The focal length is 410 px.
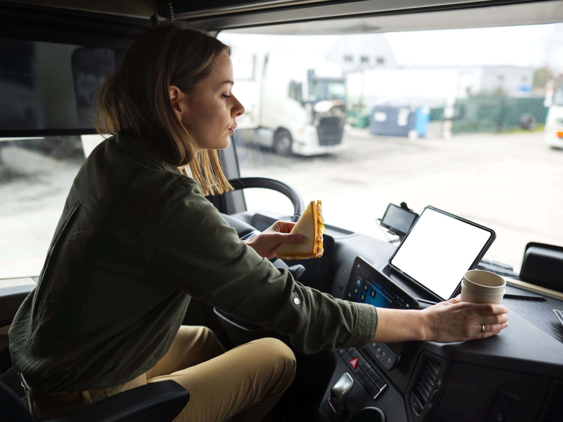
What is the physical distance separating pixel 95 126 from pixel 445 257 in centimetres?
165

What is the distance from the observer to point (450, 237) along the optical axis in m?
1.31

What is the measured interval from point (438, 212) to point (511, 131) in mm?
651

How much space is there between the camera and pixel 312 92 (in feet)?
18.2

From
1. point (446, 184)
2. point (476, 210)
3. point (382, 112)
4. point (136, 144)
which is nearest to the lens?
point (136, 144)

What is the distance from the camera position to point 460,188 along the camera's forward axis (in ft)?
8.54

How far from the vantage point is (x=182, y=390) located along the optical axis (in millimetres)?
1056

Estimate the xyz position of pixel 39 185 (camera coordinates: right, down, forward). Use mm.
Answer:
(-1205, -128, 2041)

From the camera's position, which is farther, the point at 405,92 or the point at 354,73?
the point at 354,73

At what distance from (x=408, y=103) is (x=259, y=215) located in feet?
8.35

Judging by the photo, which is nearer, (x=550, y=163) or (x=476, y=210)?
(x=550, y=163)

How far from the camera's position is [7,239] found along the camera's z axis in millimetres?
2027

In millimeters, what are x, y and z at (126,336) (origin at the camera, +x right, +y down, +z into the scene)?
(-375, 303, 990)

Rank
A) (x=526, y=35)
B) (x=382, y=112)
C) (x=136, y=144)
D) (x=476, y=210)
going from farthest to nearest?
1. (x=382, y=112)
2. (x=476, y=210)
3. (x=526, y=35)
4. (x=136, y=144)

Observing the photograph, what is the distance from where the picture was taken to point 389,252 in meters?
1.65

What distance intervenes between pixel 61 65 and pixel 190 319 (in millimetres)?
1377

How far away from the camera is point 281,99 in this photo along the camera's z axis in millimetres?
5137

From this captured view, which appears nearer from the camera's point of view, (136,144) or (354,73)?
(136,144)

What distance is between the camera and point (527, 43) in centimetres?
149

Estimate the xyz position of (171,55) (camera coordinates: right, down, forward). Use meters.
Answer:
(-0.28, -0.39, 1.04)

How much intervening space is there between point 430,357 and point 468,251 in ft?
1.15

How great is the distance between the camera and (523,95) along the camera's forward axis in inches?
62.2

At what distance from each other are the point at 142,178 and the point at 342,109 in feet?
16.3
